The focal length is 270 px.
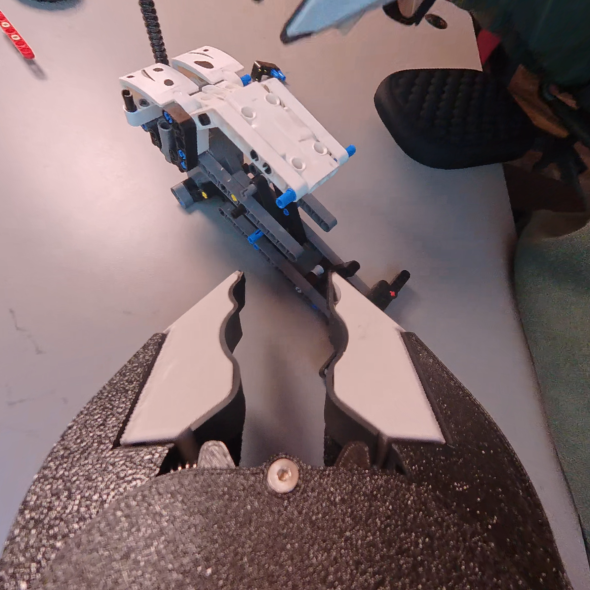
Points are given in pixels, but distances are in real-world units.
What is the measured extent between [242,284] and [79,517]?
0.094m

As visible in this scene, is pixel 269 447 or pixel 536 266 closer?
pixel 269 447

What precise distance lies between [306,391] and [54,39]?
1.160ft

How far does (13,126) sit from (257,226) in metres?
0.194

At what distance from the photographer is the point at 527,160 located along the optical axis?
1.464 m

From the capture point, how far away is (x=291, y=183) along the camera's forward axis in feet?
0.395

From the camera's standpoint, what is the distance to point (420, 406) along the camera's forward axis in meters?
0.069

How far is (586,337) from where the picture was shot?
0.174 m

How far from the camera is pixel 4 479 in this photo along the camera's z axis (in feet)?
0.395

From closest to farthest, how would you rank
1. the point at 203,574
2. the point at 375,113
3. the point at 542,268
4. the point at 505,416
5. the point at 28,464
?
1. the point at 203,574
2. the point at 28,464
3. the point at 505,416
4. the point at 542,268
5. the point at 375,113

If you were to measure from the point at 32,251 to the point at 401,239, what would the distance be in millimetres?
260

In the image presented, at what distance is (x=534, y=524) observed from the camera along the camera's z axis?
48 millimetres

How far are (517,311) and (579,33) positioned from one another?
0.242 metres

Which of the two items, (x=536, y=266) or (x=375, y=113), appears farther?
(x=375, y=113)

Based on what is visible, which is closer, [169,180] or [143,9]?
[143,9]

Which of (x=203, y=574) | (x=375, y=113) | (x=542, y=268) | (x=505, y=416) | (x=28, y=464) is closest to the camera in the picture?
(x=203, y=574)

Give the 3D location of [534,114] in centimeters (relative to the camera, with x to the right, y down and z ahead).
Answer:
(131.6, -99.0, 155.2)

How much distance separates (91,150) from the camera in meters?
0.200

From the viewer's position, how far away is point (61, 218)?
175mm

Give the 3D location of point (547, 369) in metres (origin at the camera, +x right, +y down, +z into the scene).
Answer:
(0.179, 0.054, 0.194)

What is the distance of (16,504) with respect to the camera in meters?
0.118

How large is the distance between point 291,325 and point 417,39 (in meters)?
0.437

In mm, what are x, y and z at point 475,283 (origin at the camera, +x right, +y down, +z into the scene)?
(151, -9, 230)
